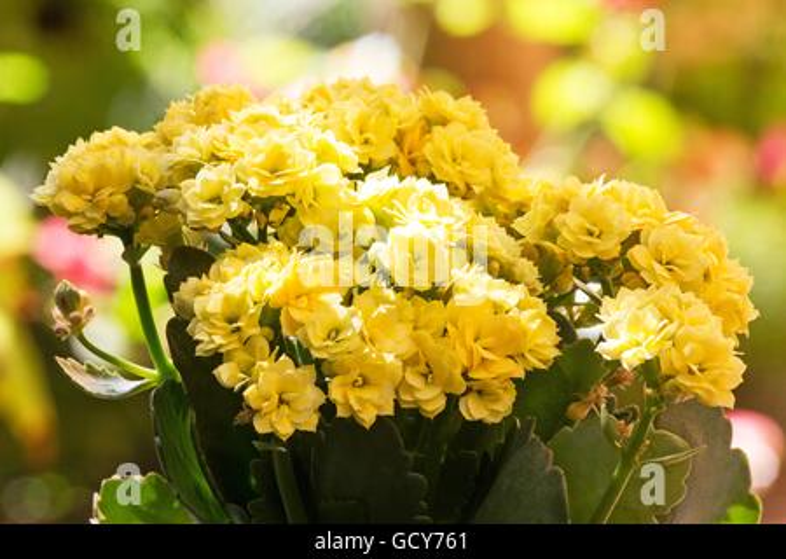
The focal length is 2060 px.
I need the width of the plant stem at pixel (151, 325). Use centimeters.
0.3
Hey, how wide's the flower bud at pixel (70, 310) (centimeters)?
0.8
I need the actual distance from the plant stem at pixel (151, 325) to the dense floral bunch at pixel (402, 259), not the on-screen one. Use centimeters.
6.9
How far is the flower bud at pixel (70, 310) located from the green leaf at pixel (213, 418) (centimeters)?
3.7
